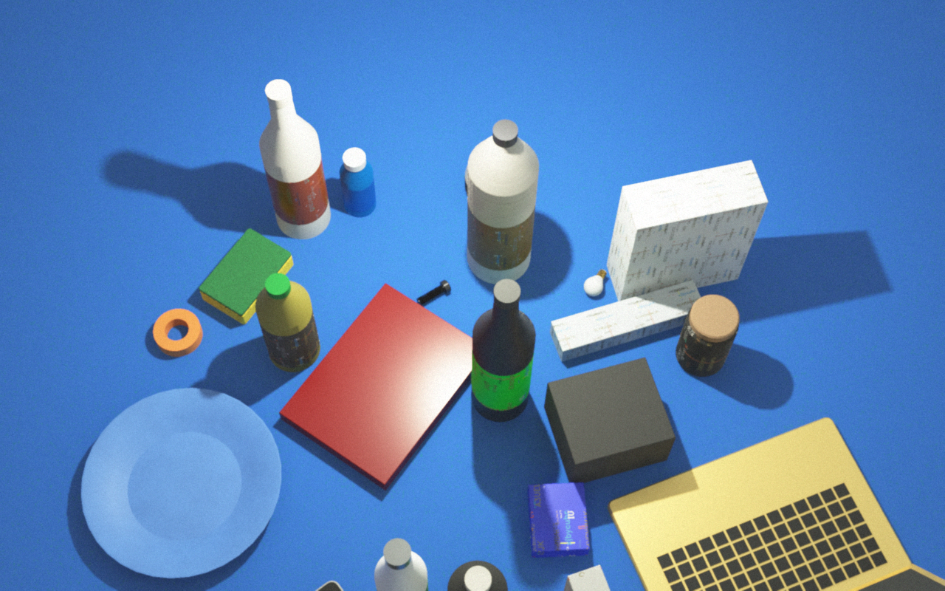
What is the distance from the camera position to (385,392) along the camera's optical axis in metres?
1.748

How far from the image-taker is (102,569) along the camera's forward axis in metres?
1.664

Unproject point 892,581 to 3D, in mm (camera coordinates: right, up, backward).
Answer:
(509, -347, -1633)

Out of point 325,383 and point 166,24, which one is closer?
point 325,383

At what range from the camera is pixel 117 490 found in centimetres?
170.3

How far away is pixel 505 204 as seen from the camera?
1.658 m

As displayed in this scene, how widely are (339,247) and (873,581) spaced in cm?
82.4

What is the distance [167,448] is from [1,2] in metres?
0.796

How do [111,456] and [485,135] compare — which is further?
[485,135]

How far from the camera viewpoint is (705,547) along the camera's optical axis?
1.670m

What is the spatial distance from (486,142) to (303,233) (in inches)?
14.03

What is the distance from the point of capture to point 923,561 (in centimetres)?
167.7

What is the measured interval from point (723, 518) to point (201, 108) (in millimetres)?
946

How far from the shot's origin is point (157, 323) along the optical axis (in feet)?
5.894

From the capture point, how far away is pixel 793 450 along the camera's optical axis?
1730 millimetres

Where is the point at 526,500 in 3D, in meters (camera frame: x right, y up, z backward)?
(0.068, -0.260, -1.709)

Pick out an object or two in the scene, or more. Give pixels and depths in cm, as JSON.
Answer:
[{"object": "bottle", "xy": [502, 356], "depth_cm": 158.4}]
